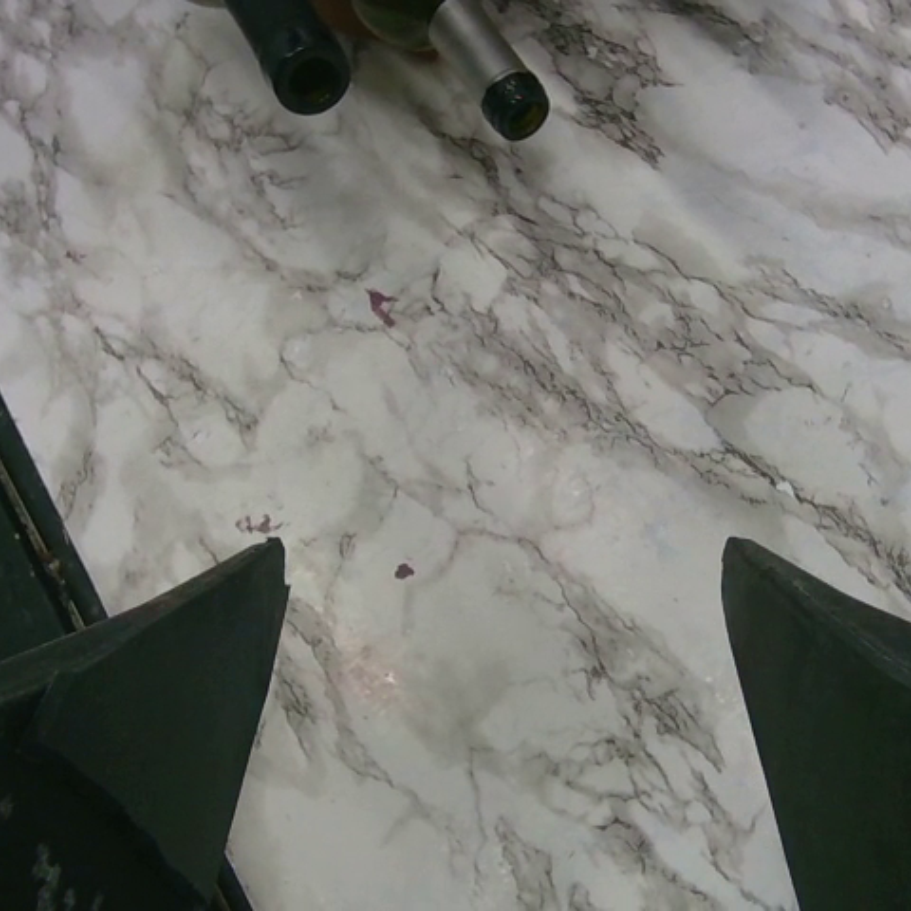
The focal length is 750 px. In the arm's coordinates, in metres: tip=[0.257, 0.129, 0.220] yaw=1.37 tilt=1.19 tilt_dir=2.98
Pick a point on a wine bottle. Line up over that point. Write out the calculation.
Wine bottle: at (505, 99)
Going straight down, the gripper lands at: (574, 640)
Gap right in the picture ≈ -0.015 m
Gap up in the picture ≈ 0.226 m
Picture right, in the arm's axes = (cos(yaw), sin(yaw)) = (cos(1.37), sin(1.37)) = (0.199, 0.980)
Picture up, in the arm's axes = (-sin(yaw), cos(yaw)) = (-0.980, 0.199)
Move = gap right · picture right + gap up · picture up = -0.015 · (0.199, 0.980) + 0.226 · (-0.980, 0.199) = (-0.224, 0.030) m
Target = tip + move = (0.257, 0.129) + (-0.224, 0.030) = (0.033, 0.159) m
Distance to move = √((-0.224)² + 0.030²) = 0.226 m
Already lined up (within 0.02 m)? 0.226 ≥ 0.02, so no
